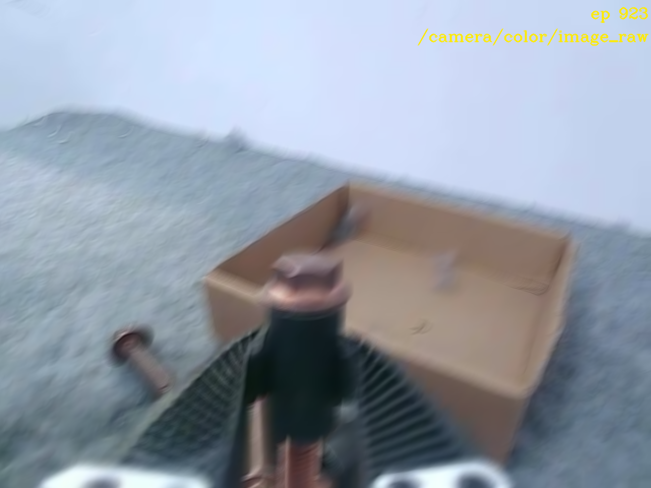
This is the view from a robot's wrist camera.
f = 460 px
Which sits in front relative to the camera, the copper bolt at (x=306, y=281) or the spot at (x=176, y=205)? the copper bolt at (x=306, y=281)
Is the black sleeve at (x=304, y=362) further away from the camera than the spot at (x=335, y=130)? no
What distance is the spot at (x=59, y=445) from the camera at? approx. 0.190 m
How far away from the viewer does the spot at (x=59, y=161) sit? approx. 0.483 m
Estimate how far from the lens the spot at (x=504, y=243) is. approx. 0.301 m
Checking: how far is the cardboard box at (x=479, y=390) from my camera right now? approx. 0.175 m
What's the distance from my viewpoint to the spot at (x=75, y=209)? approx. 0.381 m
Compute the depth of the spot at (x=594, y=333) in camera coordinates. approx. 0.254 m
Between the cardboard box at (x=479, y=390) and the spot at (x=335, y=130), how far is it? approx. 0.343 m
